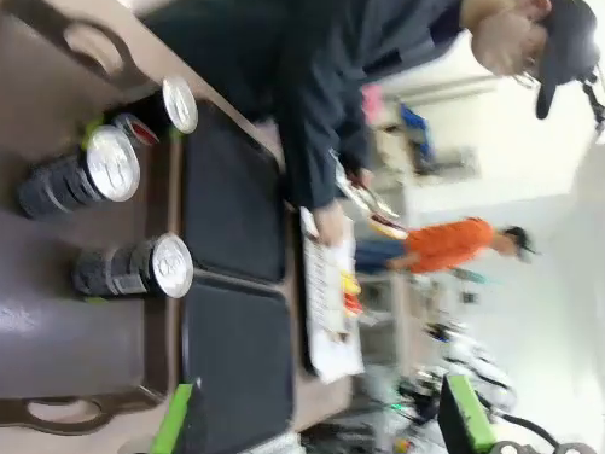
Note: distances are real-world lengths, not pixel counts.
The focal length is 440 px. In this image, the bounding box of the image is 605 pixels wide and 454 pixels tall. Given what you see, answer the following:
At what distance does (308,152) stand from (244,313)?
296 mm

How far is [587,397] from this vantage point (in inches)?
112.44

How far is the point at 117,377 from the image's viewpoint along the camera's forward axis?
16.51 inches

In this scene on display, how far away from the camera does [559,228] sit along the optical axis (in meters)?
3.467

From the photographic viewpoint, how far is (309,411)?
86.7cm

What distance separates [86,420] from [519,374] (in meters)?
3.872

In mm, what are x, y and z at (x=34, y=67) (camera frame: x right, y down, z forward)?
(-268, -163, 362)

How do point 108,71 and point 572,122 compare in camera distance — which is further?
point 572,122

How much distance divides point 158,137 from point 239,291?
13.61 inches

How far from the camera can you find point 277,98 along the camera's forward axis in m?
0.736

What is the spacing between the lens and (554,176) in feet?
10.460

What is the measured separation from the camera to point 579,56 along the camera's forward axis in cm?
55.9

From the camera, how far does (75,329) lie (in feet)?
1.250

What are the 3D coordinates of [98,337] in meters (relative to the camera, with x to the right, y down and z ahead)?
(-0.209, 0.111, 0.405)

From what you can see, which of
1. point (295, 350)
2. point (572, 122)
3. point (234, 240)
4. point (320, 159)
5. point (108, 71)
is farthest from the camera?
point (572, 122)

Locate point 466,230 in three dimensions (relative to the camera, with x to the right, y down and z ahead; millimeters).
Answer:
(1017, 13, 2585)

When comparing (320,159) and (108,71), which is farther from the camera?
(320,159)

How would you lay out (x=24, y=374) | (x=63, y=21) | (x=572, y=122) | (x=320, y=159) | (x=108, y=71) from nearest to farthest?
(x=24, y=374) < (x=63, y=21) < (x=108, y=71) < (x=320, y=159) < (x=572, y=122)

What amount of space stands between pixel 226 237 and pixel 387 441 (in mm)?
2100

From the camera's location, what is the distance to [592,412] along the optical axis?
2.709 m

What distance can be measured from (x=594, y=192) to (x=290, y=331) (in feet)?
9.424

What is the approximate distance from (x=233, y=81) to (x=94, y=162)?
1.700 ft

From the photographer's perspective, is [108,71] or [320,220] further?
[320,220]
